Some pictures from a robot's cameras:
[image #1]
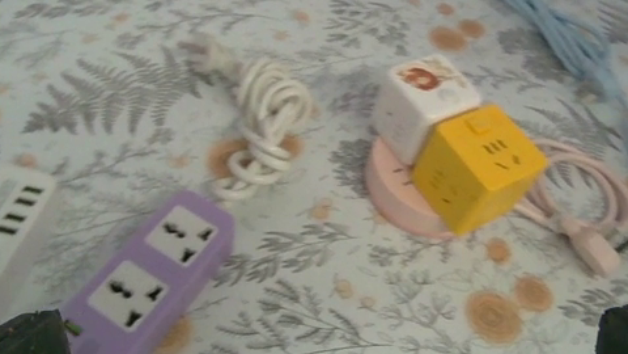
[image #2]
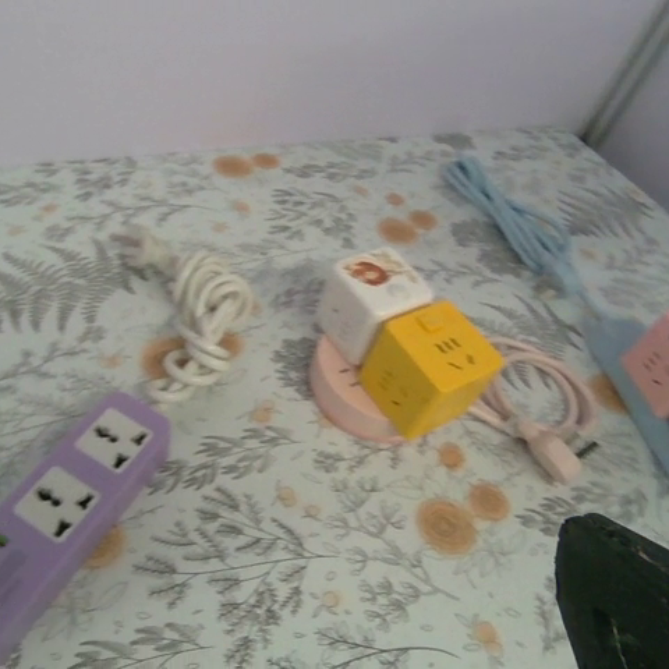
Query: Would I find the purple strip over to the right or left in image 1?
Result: left
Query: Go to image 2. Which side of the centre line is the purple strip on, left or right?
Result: left
